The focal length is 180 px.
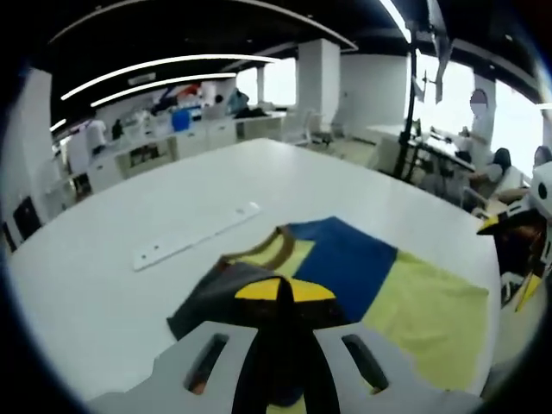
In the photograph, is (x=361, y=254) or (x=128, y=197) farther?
(x=128, y=197)

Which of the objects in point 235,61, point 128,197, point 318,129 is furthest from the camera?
point 235,61

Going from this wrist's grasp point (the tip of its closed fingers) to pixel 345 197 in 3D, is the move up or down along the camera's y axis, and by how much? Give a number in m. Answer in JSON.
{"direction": "up", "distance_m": 0.066}

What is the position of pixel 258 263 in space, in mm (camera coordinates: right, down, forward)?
(-37, 90, 263)

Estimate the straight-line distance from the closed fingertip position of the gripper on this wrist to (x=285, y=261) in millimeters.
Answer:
148

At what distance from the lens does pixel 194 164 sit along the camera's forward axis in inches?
26.65

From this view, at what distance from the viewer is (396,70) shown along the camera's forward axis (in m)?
2.869

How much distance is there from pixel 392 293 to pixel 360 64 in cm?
524.2

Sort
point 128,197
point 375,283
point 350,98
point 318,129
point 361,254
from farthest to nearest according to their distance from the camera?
point 350,98 > point 318,129 > point 128,197 > point 361,254 > point 375,283

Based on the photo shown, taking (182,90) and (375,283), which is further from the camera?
(182,90)

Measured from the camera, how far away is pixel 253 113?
241.3 centimetres

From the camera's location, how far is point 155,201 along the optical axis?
1.404ft

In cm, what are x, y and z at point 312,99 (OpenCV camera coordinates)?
(69.8, -244.7, 380.9)

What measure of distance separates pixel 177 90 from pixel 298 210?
249.16 inches

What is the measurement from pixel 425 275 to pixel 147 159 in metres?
4.870

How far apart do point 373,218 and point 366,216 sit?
1.8 cm

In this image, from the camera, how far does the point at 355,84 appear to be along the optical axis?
12.306 feet

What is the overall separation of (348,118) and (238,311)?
5.103m

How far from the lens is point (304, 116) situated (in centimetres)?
236.0

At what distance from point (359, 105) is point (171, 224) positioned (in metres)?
4.927

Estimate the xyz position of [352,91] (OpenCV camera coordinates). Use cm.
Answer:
(180.6, -290.7, 390.6)

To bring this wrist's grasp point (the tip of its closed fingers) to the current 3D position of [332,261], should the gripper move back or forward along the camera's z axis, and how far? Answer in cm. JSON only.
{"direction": "forward", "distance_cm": 13.9}

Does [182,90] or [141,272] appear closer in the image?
[141,272]

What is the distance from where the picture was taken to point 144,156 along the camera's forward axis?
333.6 centimetres

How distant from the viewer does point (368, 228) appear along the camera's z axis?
333mm

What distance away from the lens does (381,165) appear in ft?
6.184

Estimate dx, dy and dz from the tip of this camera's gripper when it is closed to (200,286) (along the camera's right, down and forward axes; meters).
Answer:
(-0.114, 0.067, 0.096)
